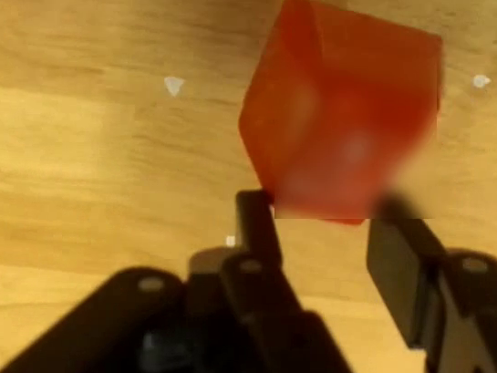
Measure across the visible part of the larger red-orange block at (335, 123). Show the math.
Real size ≈ 4.9 cm
Endpoints: (309, 216), (366, 15)
Size in the image = √((366 - 309)² + (216 - 15)²) = 209 px
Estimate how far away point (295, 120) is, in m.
0.15
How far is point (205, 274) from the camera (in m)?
0.13
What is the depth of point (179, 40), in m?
0.20
